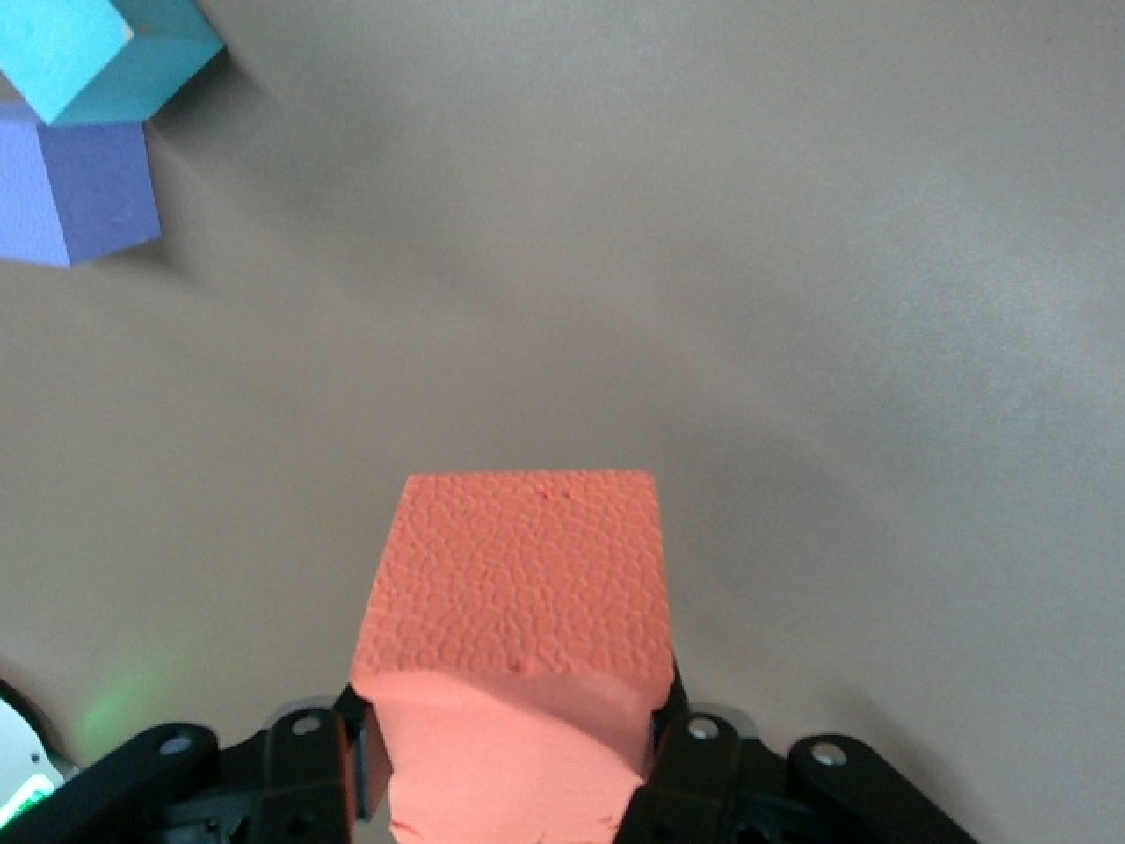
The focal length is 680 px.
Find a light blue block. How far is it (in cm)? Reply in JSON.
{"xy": [106, 53], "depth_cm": 26.2}
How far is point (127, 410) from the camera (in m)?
0.407
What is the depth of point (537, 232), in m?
0.327
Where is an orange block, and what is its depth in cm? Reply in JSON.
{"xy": [521, 633], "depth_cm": 12.5}
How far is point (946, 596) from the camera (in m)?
0.389
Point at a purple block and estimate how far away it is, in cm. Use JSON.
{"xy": [79, 185], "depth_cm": 30.0}
